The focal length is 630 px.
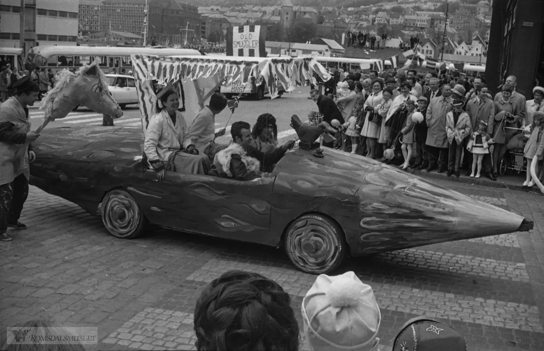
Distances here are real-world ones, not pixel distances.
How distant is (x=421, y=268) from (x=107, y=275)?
3.57 meters

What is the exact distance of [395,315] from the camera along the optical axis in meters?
5.95

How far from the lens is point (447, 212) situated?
6.48 metres

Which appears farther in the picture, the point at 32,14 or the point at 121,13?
the point at 121,13

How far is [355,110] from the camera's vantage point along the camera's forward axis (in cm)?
1480

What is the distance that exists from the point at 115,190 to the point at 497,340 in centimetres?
476

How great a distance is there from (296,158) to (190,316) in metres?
2.32

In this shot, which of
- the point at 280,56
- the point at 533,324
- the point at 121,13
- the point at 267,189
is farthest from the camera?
the point at 121,13

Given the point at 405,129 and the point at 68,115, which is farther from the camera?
the point at 68,115

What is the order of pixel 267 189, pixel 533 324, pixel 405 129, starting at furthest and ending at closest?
pixel 405 129 → pixel 267 189 → pixel 533 324

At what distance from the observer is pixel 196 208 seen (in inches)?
293

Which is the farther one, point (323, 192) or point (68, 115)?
point (68, 115)

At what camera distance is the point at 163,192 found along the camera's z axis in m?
7.61

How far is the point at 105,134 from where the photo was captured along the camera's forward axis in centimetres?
852

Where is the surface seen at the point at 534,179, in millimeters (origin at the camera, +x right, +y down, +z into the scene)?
(4876, 80, 11789)

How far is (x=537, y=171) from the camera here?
12.3m

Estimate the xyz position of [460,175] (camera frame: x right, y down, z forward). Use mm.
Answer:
(3808, 5, 12789)

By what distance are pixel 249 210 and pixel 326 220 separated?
0.91 metres

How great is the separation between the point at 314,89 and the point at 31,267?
25.0ft

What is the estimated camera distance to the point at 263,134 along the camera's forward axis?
8.05 metres

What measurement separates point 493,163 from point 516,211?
249 cm

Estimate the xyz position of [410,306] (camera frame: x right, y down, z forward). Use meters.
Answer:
(1.35, 1.28, 6.18)

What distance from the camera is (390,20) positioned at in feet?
260
